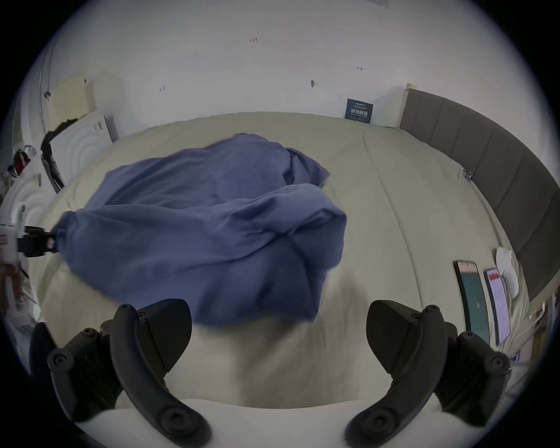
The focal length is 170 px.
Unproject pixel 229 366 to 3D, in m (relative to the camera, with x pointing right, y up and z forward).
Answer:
(-0.043, -0.120, 0.101)

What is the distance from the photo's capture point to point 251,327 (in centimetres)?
12.7

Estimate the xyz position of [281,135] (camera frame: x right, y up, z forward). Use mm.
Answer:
(3, 254, 431)

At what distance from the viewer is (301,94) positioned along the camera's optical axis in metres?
0.770

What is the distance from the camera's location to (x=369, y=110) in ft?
2.580

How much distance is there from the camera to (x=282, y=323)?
131 millimetres

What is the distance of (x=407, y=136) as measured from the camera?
594 mm

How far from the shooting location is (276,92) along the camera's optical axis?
0.766m

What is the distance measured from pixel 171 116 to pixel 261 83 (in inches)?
25.93

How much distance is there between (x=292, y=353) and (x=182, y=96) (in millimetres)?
1298

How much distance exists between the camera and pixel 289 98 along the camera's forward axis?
0.789 meters

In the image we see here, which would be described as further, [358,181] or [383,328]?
[358,181]

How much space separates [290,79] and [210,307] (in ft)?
3.524

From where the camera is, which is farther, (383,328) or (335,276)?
(335,276)

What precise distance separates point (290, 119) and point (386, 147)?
1.347 feet

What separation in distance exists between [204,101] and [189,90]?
0.462 feet

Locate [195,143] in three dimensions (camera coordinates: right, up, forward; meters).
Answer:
(-0.245, 0.232, 0.403)

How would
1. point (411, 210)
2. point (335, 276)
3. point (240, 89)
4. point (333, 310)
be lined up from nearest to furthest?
point (333, 310) < point (335, 276) < point (411, 210) < point (240, 89)

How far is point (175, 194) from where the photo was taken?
227 millimetres

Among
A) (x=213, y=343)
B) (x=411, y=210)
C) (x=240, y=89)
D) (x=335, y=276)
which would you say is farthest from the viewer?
(x=240, y=89)

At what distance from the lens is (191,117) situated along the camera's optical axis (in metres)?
0.846

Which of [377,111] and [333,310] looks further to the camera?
[377,111]

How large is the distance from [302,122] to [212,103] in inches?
25.82
